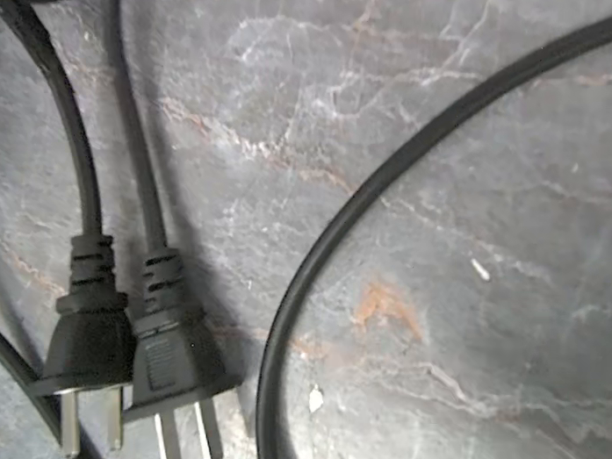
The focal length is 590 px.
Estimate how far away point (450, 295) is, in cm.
14.1
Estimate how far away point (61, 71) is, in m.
0.175
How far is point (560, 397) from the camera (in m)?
0.132
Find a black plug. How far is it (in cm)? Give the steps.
Location: (184, 376)
Edge pixels: (134, 359), (224, 366)
Size in pixels = sqrt((224 - 134)**2 + (366 - 359)**2) = 90 px
Actual size ~ 2.3 cm
Depth = focal length * actual size / size in pixels = 590 * 2.3 / 90 = 15.1 cm
